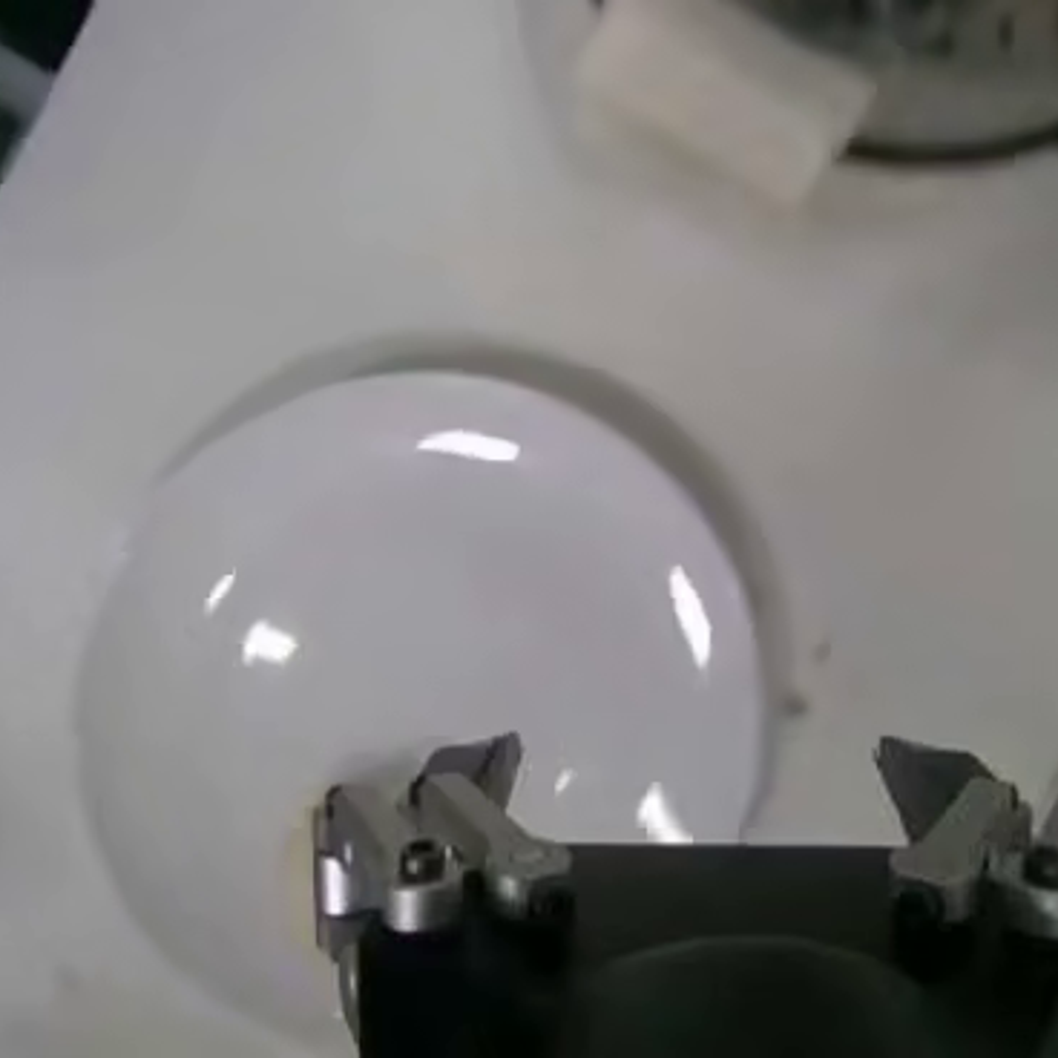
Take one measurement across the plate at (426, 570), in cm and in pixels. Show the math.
Actual span ≈ 30.9 cm
Opposite edges: (96, 832), (705, 521)
Apparent span = √((705 − 96)² + (832 − 521)²) = 684 px
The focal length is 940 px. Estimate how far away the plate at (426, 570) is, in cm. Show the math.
Distance from the camera = focal length × actual span ÷ apparent span = 940 × 30.9 ÷ 684 = 42.5 cm
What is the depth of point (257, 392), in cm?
43.5
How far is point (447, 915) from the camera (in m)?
0.14
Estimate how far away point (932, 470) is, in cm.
48.2
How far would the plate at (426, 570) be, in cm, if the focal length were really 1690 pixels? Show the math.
Distance from the camera = focal length × actual span ÷ apparent span = 1690 × 30.9 ÷ 684 = 76.3 cm
